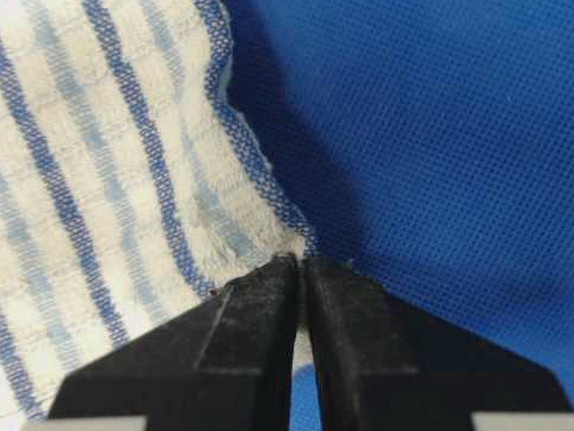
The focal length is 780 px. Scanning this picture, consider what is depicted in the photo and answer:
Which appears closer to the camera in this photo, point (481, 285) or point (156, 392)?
point (156, 392)

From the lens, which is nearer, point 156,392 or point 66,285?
point 156,392

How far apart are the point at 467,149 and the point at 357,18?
0.04 m

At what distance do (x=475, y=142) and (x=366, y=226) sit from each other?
0.03 meters

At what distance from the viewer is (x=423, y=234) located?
0.589ft

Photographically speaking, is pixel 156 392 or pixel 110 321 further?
pixel 110 321

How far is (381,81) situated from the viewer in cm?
17.8

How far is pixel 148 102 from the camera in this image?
17.4 cm

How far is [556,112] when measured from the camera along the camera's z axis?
17.3 centimetres

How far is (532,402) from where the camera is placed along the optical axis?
0.08 meters

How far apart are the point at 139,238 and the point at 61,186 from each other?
0.070 feet

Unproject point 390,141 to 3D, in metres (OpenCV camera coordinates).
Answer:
(0.024, -0.017, 0.179)

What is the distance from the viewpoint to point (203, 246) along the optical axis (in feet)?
0.55

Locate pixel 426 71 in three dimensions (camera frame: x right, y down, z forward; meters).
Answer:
(0.031, -0.033, 0.176)

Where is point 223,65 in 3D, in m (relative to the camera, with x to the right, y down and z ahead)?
(-0.013, -0.032, 0.165)

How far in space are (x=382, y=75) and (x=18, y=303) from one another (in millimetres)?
99

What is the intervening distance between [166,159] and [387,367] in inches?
3.77

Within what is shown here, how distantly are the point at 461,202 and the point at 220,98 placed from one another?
6.0 centimetres

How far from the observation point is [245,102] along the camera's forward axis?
181 millimetres

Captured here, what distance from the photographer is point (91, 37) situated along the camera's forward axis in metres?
0.17

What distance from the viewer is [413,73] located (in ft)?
0.58
